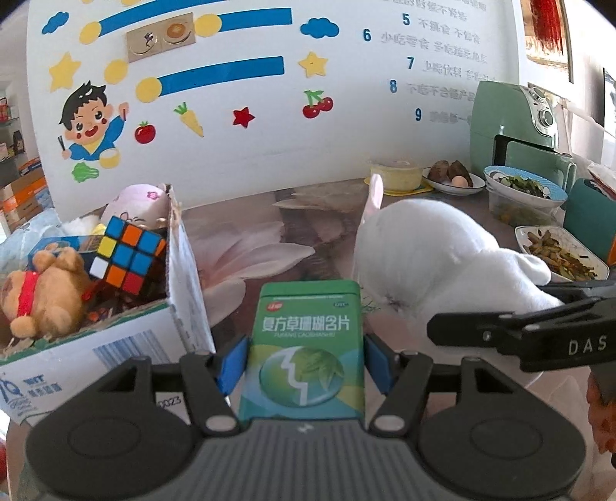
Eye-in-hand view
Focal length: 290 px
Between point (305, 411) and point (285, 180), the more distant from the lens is point (285, 180).
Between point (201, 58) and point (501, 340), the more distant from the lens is point (201, 58).
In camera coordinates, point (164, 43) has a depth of 45 centimetres.
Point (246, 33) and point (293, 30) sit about 11 centimetres from each other.
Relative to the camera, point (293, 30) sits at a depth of 51 centimetres.
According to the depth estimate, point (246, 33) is 49 centimetres from the camera.
